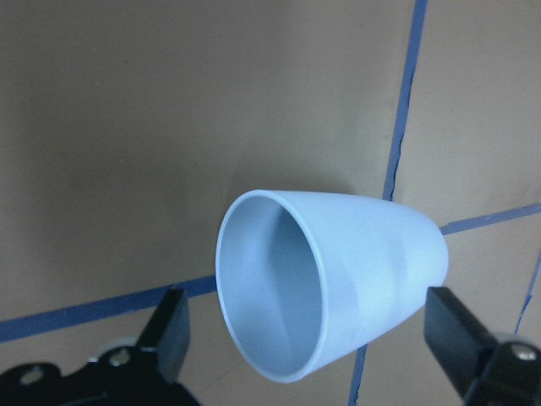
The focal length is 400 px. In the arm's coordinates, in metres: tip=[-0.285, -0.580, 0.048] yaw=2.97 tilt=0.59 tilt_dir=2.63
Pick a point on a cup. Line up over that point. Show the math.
Cup: at (322, 271)
Going straight down, the gripper lands at: (305, 297)
Gap right in the image ≈ -0.003 m
Gap up in the image ≈ 0.021 m
Image right, in the arm's axes = (cos(yaw), sin(yaw)) = (cos(2.97), sin(2.97)) = (-0.985, 0.171)
Image up, in the arm's axes = (-sin(yaw), cos(yaw)) = (-0.171, -0.985)
Move = gap right × image right + gap up × image up = -0.003 × (-0.985, 0.171) + 0.021 × (-0.171, -0.985) = (-0.001, -0.021) m
Goal = tip + move = (-0.285, -0.580) + (-0.001, -0.021) = (-0.286, -0.601) m
Length of the move = √((-0.001)² + (-0.021)²) = 0.021 m
Already lined up (within 0.02 m)? 0.021 ≥ 0.02, so no
